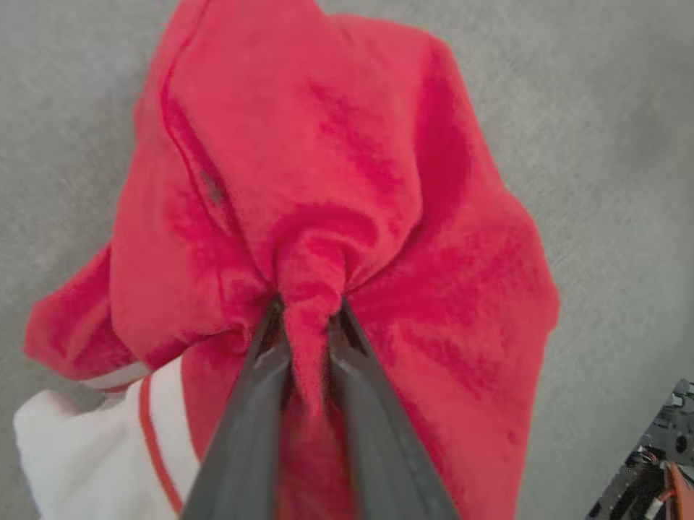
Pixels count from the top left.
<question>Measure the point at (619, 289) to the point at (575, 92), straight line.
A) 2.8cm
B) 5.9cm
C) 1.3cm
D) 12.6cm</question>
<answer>D</answer>
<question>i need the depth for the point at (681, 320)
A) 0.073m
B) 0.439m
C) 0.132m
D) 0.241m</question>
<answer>D</answer>
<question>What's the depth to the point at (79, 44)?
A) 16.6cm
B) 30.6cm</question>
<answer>A</answer>
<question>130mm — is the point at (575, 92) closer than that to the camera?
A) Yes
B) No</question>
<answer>B</answer>
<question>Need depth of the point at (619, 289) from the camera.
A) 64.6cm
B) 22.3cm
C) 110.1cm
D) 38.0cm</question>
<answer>B</answer>
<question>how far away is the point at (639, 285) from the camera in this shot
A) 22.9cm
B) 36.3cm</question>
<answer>A</answer>
